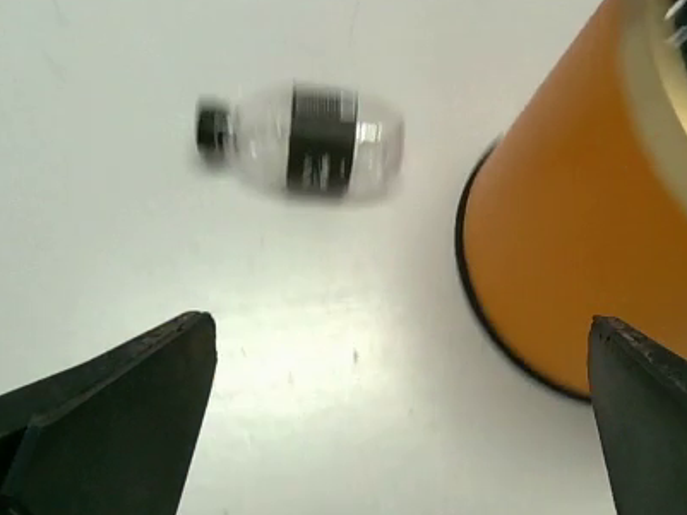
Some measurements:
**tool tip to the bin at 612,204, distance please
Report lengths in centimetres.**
about 17.6 cm

